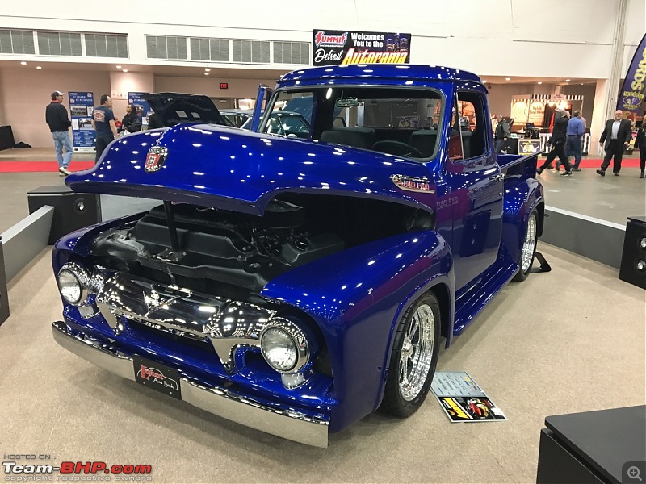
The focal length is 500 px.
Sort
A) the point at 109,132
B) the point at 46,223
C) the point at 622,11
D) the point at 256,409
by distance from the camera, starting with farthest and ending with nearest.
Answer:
1. the point at 622,11
2. the point at 109,132
3. the point at 46,223
4. the point at 256,409

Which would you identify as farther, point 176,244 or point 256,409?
point 176,244

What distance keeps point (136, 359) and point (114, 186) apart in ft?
2.79

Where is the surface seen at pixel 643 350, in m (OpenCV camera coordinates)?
(2.38, 0.80, 3.71)

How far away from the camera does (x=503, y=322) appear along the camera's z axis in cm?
420

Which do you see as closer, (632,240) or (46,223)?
(632,240)

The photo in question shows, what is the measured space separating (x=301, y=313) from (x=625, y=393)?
2.28 metres

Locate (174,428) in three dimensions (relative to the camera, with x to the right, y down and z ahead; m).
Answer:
(-0.80, 1.00, 2.68)

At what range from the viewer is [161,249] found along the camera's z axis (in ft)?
8.64

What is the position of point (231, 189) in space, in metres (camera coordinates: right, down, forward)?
(-0.38, -0.22, 2.09)

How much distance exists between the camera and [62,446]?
254 centimetres

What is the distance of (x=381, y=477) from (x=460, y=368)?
1283 mm

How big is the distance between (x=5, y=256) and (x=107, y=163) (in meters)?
3.11

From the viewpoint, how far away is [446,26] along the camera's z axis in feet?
62.6

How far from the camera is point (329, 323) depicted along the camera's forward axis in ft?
6.46

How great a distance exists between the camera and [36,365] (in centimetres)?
338

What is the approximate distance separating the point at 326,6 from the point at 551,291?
16.1 m

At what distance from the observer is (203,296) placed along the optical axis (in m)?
2.40

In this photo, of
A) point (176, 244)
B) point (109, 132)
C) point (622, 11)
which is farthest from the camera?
point (622, 11)

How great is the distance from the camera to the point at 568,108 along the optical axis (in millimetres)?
21641

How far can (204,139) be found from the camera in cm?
235

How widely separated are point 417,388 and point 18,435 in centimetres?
215

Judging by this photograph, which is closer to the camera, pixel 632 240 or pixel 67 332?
pixel 67 332
